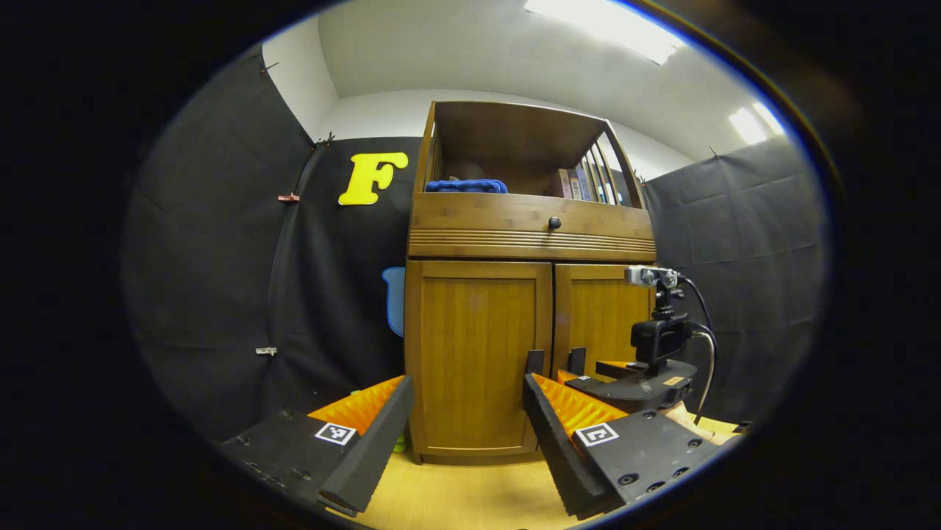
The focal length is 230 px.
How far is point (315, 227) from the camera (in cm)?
86.4
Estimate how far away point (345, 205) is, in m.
0.920
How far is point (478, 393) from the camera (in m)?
0.407
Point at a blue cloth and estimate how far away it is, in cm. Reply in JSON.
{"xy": [485, 185], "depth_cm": 51.9}
